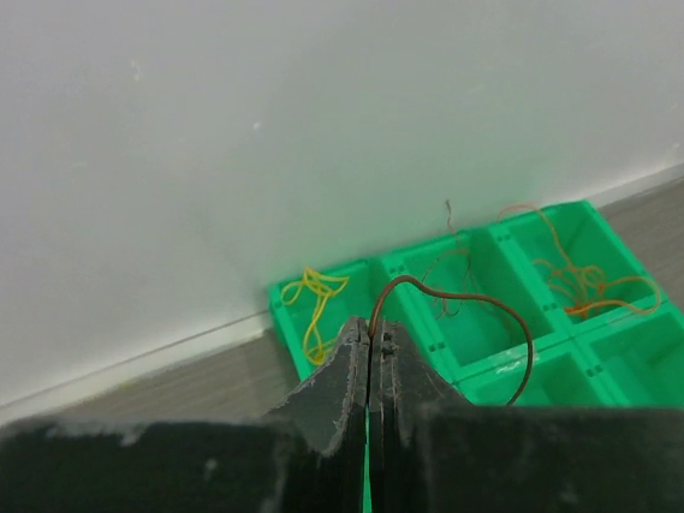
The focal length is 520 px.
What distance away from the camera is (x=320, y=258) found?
548 millimetres

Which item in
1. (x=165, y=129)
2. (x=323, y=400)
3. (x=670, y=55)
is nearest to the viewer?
(x=323, y=400)

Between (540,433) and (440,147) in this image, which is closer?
(540,433)

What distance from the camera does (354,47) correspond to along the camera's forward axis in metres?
0.374

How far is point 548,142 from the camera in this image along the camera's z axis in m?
0.556

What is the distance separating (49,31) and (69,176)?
0.100 metres

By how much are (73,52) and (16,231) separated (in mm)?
143

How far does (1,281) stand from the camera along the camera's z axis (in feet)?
1.337

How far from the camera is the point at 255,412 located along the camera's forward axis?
499 millimetres

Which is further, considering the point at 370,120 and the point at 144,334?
the point at 144,334

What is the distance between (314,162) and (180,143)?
0.361 feet

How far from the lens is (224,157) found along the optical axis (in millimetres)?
403

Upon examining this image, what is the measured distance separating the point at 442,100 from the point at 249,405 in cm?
33.4

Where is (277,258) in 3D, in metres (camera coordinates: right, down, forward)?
(-0.062, 0.003, 0.519)

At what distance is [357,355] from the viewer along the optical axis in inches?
4.43

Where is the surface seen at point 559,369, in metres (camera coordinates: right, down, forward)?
(0.206, 0.107, 0.471)

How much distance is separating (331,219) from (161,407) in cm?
24.0

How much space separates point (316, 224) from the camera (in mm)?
504

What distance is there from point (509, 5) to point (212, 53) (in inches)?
9.09

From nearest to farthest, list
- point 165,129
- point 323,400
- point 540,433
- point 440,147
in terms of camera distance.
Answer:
point 540,433
point 323,400
point 165,129
point 440,147

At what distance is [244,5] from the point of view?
1.061ft

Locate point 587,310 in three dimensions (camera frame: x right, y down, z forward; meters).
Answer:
(0.258, 0.057, 0.524)

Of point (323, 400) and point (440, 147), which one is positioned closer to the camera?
point (323, 400)
